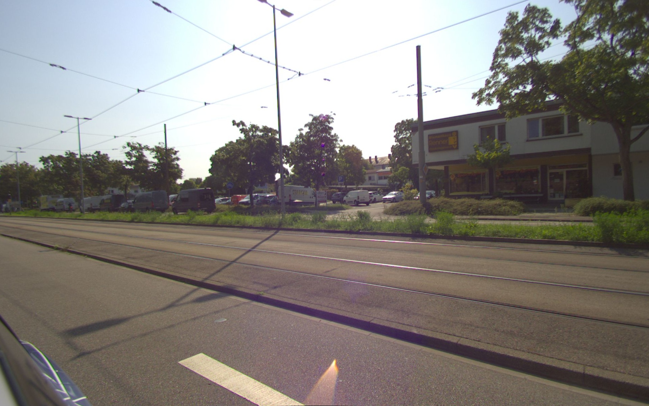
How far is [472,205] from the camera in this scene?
756 inches

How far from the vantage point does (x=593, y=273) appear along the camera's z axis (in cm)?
552

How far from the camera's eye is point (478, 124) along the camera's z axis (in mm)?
25512

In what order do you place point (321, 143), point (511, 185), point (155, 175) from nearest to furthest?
point (511, 185)
point (321, 143)
point (155, 175)

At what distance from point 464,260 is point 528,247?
2.47 m

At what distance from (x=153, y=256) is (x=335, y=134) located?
27.7m

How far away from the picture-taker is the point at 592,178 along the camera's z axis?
23.0 m

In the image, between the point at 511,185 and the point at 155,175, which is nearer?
the point at 511,185

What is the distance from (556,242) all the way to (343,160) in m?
49.1

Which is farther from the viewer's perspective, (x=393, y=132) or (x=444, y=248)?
(x=393, y=132)

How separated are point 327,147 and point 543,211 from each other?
20177 mm

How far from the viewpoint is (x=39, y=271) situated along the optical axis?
7.85 meters

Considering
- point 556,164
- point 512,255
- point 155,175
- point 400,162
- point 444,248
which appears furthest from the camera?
point 400,162

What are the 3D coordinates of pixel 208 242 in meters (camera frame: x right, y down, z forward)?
(-3.88, 1.38, 11.74)

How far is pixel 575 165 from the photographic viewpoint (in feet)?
78.2

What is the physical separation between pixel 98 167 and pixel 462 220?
206 feet

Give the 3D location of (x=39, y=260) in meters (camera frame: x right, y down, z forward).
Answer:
(-8.01, 1.61, 9.65)

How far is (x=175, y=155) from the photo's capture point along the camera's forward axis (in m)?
48.4

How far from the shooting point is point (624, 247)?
7411 mm

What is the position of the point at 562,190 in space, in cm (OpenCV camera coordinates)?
(2142, -99, 2969)

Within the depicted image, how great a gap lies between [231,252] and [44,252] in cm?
707

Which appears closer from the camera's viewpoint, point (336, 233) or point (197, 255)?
point (197, 255)

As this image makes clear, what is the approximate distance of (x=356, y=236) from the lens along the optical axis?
11.5 meters
